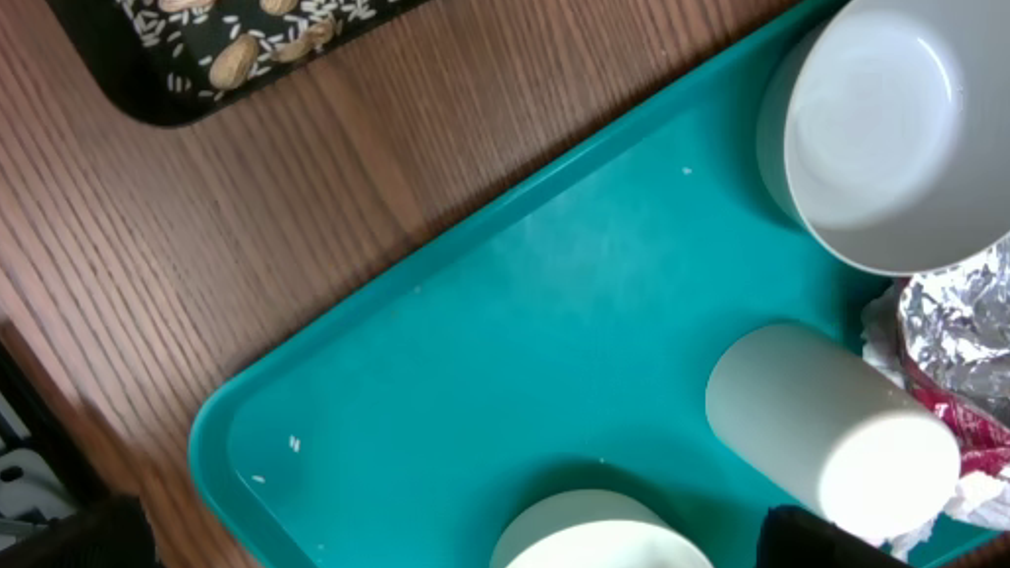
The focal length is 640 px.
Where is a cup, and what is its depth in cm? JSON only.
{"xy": [810, 413], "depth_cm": 25.8}
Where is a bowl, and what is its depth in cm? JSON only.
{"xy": [922, 109], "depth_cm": 28.6}
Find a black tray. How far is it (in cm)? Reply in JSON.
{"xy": [150, 73], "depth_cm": 26.4}
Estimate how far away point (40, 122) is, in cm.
27.2
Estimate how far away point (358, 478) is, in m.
0.325
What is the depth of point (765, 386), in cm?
28.7
